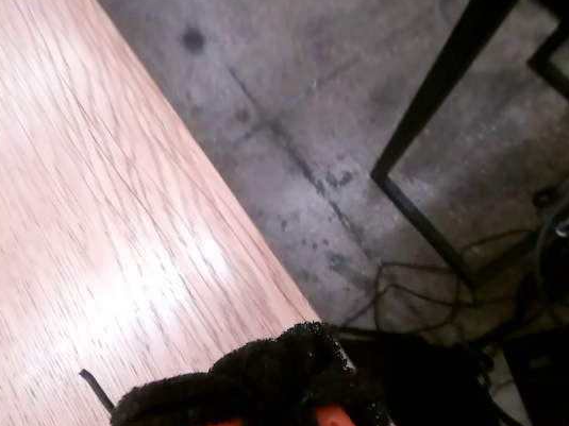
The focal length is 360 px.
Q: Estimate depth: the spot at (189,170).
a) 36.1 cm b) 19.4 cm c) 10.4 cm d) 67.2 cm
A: c) 10.4 cm
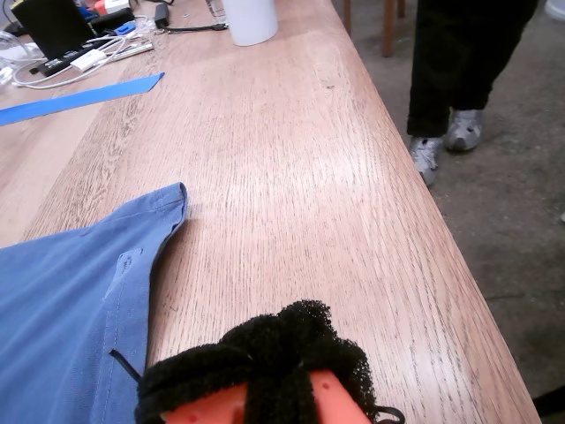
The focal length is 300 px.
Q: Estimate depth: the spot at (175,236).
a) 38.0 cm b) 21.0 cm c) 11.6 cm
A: b) 21.0 cm
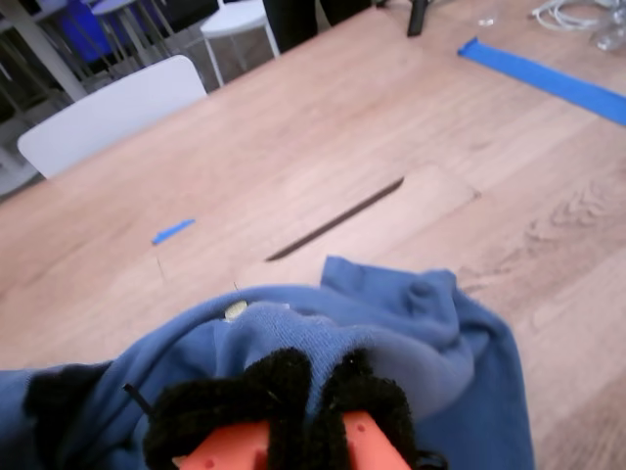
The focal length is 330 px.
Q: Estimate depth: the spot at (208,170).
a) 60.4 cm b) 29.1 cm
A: a) 60.4 cm
